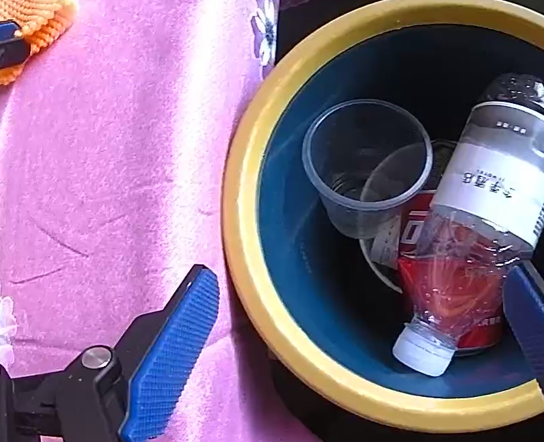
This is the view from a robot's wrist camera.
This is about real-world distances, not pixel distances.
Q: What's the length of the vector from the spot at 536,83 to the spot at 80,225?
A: 25 cm
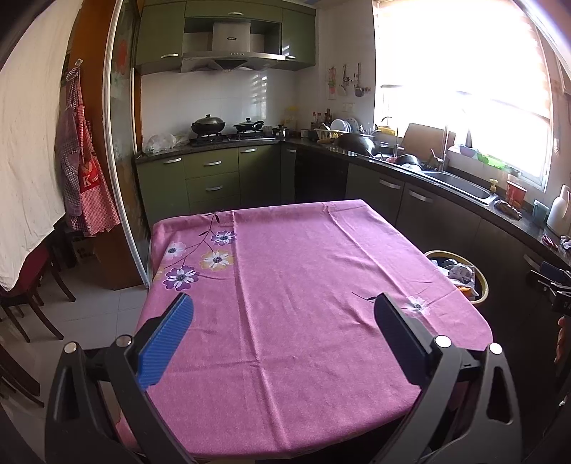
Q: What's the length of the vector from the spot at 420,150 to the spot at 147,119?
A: 232 cm
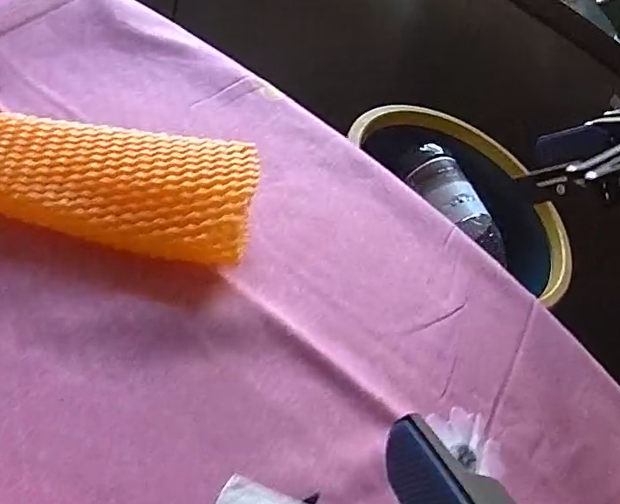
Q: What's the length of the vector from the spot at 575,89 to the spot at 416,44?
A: 24 cm
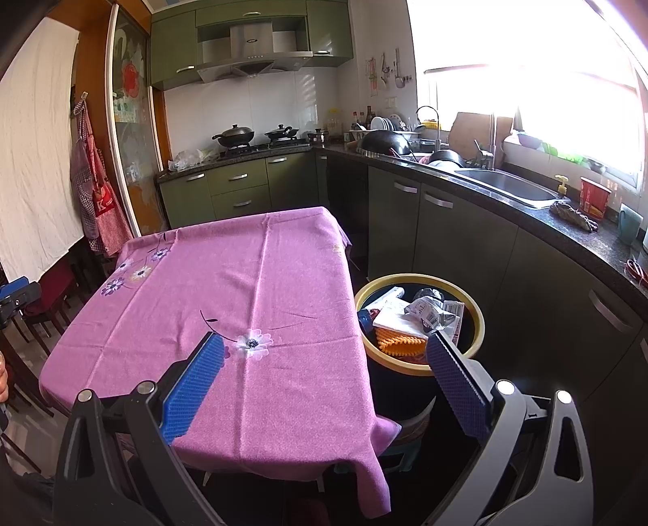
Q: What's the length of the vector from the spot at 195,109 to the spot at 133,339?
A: 229 cm
